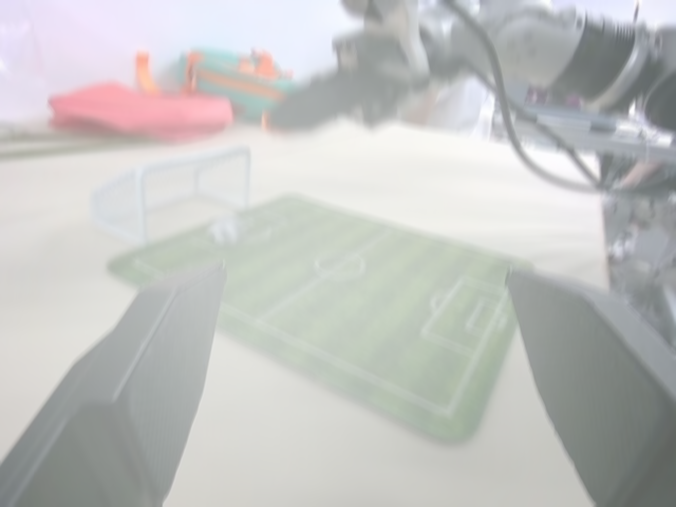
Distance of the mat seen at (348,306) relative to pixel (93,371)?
Straight-line distance, pixel (93,371) to the mat seen at (348,306): 17.9 cm.
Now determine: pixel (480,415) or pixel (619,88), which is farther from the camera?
For pixel (480,415) versus pixel (619,88), the deeper object is pixel (619,88).
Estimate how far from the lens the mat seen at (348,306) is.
From the lens, the mat seen at (348,306) is about 23.3 cm away.
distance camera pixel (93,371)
Measured from the camera, pixel (93,371) is 5.9 cm away.
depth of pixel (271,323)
Looking through the camera, pixel (271,323) is about 21.3 cm away.
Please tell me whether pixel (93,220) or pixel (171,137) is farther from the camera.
Of pixel (93,220) and pixel (171,137), the one with the larger depth is pixel (171,137).
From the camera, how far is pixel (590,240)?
The distance between the lens and pixel (590,240) is 37.0 cm.
